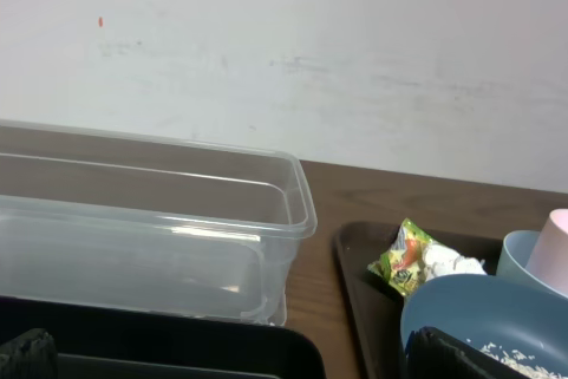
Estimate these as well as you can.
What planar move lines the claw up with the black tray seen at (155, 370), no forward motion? 5.2 cm to the left, 14.1 cm down
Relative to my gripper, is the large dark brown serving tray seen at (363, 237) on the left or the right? right
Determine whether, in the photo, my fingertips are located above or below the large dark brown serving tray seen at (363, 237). below
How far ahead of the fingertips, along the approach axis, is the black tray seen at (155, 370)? 11.8 cm
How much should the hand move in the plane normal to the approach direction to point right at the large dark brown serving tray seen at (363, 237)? 14.8 cm to the right, 14.1 cm down
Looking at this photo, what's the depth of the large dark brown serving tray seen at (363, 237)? 42.9 cm
